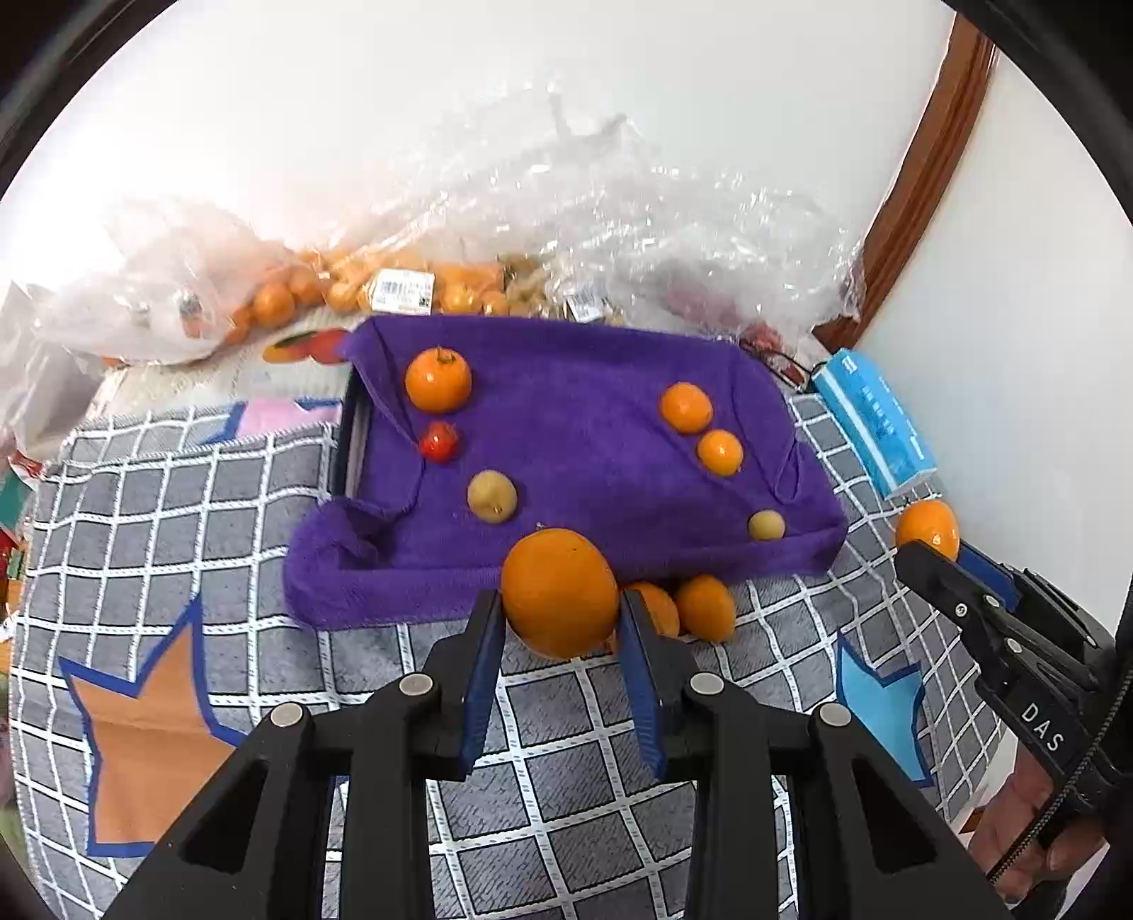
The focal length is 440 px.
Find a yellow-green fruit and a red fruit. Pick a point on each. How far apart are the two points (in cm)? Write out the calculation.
Yellow-green fruit: at (493, 496), depth ≈ 22.7 cm
Red fruit: at (440, 441), depth ≈ 24.4 cm
Difference across the image ≈ 4.6 cm
Depth difference = 24.4 - 22.7 = 1.7 cm
Total distance = √(difference across the image² + depth difference²) = √(4.6² + 1.7²) = 4.9 cm
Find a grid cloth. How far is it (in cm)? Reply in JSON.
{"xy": [567, 744], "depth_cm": 18.3}
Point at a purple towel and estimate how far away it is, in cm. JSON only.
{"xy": [567, 425], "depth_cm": 30.0}
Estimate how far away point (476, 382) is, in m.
0.30
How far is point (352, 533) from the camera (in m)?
0.19
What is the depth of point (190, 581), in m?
0.17
